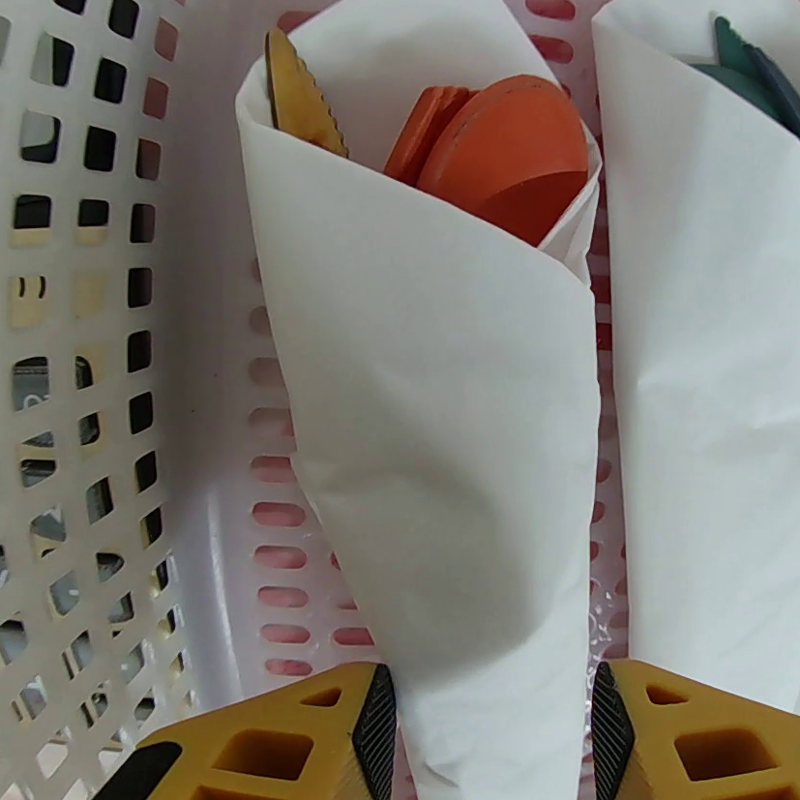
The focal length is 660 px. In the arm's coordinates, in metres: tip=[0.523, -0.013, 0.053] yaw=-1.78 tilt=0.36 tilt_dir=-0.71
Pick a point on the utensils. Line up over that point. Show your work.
Utensils: pixel (518, 160)
Where the gripper would land: (458, 667)
Gap right in the picture ~ 0.010 m
Gap up in the picture ~ 0.074 m
Picture right, in the arm's axes = (cos(yaw), sin(yaw)) = (cos(-1.78), sin(-1.78)) = (-0.208, -0.978)
Picture up, in the arm's axes = (-sin(yaw), cos(yaw)) = (0.978, -0.208)
Move = gap right * picture right + gap up * picture up = 0.010 * (-0.208, -0.978) + 0.074 * (0.978, -0.208) = (0.070, -0.025) m
Goal = tip + move = (0.523, -0.013) + (0.070, -0.025) = (0.593, -0.038) m
Length of the move = sqrt(0.070**2 + (-0.025)**2) = 0.074 m
Lined up to begin with (within 0.02 m)? 0.074 >= 0.02, so no
